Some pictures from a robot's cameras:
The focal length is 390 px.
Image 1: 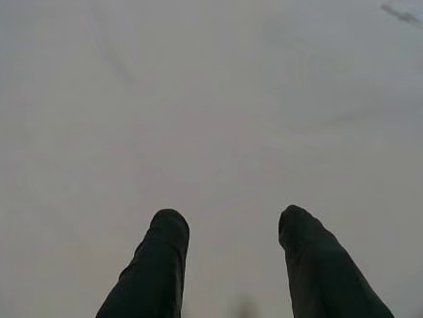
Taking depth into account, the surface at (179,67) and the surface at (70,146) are 10.4 cm apart.
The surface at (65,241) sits 25.3 cm from the camera.
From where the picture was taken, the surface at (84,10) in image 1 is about 39.6 cm away.
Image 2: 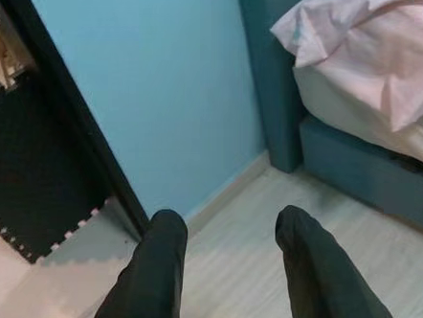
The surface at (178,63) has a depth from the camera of 77.9 cm.
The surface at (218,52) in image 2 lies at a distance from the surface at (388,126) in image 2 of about 37.0 cm.
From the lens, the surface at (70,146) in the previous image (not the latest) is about 29.8 cm away.
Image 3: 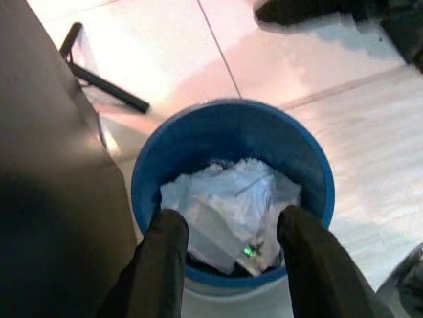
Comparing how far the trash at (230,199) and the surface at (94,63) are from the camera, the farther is the surface at (94,63).
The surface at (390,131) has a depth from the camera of 85.7 cm.
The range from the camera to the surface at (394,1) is 22.6 cm.
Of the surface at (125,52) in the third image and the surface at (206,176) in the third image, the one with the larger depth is the surface at (125,52) in the third image.
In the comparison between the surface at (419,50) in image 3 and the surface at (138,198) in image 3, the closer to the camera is the surface at (138,198) in image 3.
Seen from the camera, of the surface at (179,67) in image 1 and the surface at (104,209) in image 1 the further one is the surface at (179,67) in image 1.
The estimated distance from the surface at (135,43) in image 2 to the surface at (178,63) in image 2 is 10.9 cm.
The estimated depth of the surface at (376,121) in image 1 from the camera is 23.5 cm.
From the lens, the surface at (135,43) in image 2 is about 69.7 cm away.
